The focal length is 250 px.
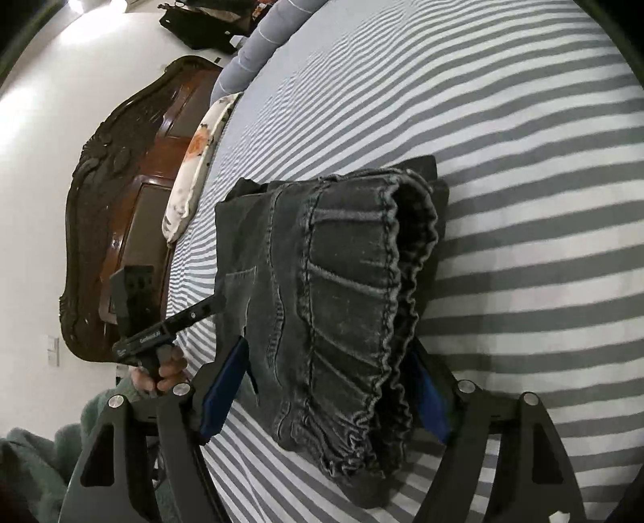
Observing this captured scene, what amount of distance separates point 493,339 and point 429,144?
103mm

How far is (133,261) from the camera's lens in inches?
34.79

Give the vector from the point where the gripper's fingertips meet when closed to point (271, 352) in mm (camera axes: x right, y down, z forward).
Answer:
(-30, 10, 10)

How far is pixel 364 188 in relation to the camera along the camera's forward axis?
8.1 centimetres

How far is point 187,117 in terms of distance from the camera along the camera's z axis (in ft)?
3.497

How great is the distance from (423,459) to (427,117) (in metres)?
0.179

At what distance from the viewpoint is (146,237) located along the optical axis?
0.922 meters

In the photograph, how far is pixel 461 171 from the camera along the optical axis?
97 mm

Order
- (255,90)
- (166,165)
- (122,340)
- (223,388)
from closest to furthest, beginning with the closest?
(223,388) < (122,340) < (255,90) < (166,165)

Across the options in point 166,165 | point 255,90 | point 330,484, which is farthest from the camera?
point 166,165

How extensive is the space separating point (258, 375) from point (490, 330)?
0.476 ft

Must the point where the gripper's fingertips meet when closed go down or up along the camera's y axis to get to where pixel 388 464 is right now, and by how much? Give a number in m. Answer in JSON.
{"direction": "down", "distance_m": 0.050}

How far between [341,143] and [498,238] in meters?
0.139

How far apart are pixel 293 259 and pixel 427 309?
6.5 centimetres

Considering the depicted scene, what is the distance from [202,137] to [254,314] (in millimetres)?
856

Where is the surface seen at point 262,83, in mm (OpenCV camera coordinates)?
(-165, -535, 533)

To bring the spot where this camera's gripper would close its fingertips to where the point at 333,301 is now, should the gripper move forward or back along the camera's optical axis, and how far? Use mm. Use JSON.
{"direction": "back", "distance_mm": 33}

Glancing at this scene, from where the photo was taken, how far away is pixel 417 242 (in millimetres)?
84

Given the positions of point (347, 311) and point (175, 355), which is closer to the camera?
point (347, 311)

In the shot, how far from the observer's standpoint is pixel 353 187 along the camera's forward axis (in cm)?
8.6

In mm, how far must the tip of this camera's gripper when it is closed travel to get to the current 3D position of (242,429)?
165

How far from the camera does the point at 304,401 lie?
0.366 feet

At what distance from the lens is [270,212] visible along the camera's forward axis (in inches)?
5.47

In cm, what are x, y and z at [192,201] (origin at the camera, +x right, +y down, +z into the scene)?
(-39.6, -22.2, 67.0)

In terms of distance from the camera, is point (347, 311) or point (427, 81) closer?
point (347, 311)

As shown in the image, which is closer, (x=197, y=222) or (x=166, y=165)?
(x=197, y=222)

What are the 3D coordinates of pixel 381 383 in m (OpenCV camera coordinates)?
(0.021, 0.037, 0.077)
